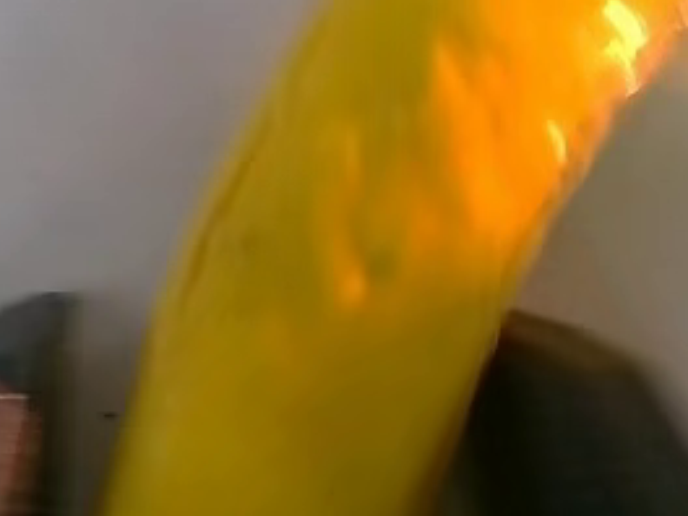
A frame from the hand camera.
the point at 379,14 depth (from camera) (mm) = 79
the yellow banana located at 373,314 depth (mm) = 72
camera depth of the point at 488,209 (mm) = 77
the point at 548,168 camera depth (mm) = 81
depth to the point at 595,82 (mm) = 83
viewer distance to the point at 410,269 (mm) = 73
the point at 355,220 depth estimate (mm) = 72
